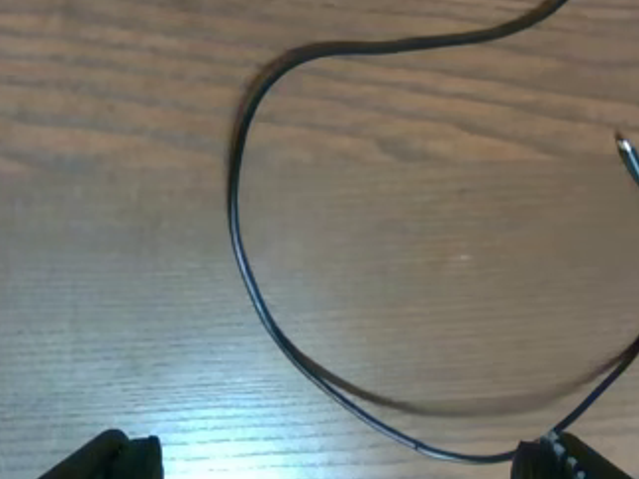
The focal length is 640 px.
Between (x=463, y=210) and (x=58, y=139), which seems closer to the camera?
(x=58, y=139)

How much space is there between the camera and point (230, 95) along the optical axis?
0.313 metres

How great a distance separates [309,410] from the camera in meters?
0.342

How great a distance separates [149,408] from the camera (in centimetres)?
32.2

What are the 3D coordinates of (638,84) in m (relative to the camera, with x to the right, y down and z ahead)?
(0.184, -0.089, 0.363)

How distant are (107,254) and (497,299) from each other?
20.9cm

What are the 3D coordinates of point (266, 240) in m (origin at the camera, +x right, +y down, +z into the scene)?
(-0.026, 0.000, 0.326)

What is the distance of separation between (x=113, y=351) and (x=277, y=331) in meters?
0.081

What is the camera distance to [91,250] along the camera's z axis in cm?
30.7

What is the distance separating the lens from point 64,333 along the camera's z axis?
309 millimetres

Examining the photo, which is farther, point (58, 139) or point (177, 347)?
point (177, 347)

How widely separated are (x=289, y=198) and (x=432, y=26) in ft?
0.381

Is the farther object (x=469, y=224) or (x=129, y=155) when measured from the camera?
(x=469, y=224)

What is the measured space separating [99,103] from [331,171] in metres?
0.115

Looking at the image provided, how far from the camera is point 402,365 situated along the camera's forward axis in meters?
0.351

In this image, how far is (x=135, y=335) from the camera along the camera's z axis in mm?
316

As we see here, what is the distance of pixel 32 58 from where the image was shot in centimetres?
29.2

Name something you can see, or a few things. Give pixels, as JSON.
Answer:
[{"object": "black cable", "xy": [232, 204]}]
